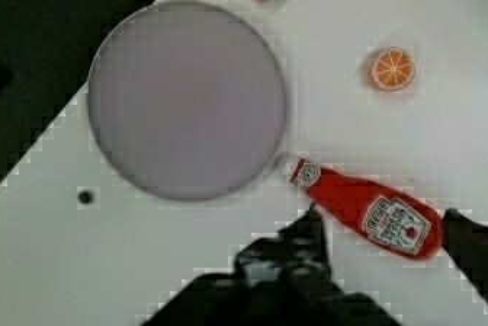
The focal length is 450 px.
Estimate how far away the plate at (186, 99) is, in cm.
54.9
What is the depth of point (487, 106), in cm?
58.5
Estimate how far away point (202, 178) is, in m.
0.556
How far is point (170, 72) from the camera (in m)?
0.551
